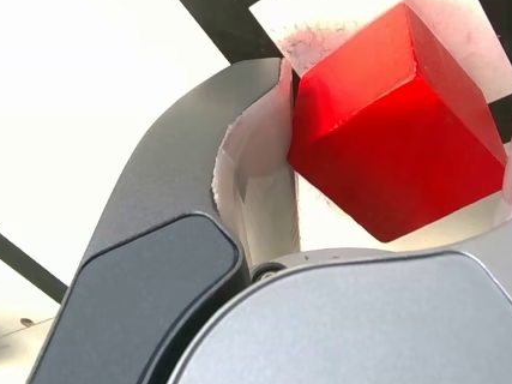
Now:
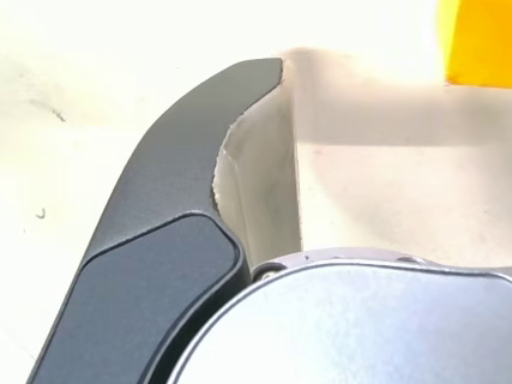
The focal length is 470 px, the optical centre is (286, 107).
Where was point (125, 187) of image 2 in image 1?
on the gripper
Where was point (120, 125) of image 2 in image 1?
out of view
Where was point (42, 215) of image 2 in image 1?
out of view
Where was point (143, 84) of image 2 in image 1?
out of view
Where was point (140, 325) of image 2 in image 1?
on the gripper
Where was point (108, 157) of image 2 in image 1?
out of view
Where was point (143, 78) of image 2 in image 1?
out of view
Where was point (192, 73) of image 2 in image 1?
out of view
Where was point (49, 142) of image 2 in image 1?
out of view
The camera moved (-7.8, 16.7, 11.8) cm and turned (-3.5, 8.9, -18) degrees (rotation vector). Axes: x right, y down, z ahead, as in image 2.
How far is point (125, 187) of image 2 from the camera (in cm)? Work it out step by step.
In image 1: it moves with the camera, so can't triangulate
Estimated depth ≈ 8.1 cm
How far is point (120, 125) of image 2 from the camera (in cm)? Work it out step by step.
In image 1: out of view, so can't triangulate
Estimated depth ≈ 20.4 cm
